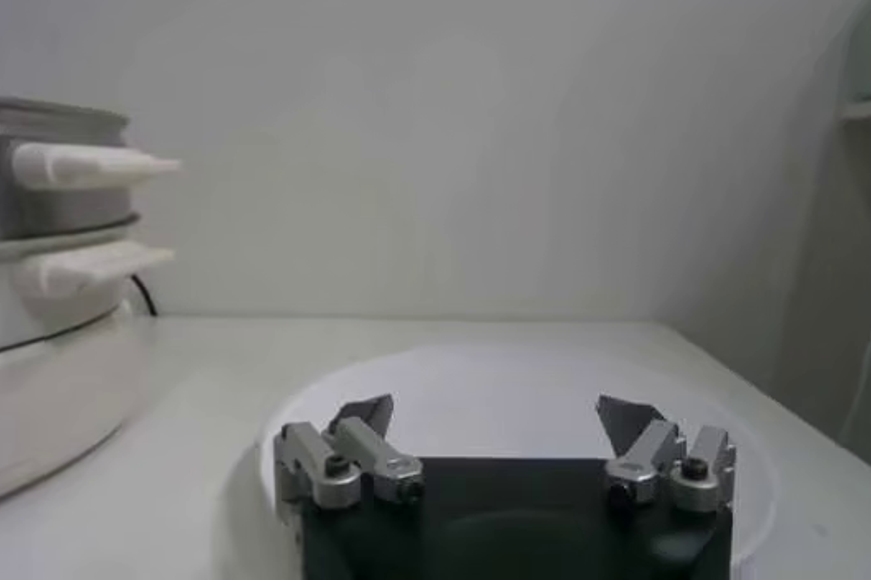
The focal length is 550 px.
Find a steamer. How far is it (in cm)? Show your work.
Location: (13, 305)
Edge pixels: (59, 104), (59, 467)
Size in pixels = 467 − 104 = 363 px
Physical size ≈ 20.8 cm
Distance from the camera = focal length × physical size ÷ size in pixels = 550 × 20.8 ÷ 363 = 31.5 cm
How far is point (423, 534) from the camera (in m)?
0.13
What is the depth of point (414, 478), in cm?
14.6
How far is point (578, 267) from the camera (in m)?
0.72
